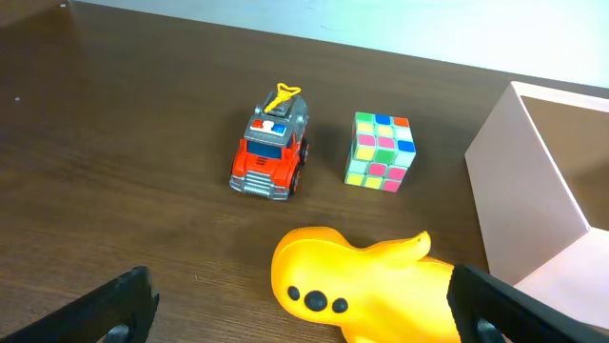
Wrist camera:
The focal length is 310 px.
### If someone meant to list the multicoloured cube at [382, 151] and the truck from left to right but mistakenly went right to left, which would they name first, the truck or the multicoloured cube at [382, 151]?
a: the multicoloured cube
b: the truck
a

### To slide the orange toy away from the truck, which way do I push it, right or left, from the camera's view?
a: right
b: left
a

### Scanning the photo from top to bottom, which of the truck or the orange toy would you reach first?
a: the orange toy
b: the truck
b

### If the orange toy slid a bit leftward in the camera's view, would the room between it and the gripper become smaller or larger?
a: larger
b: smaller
b

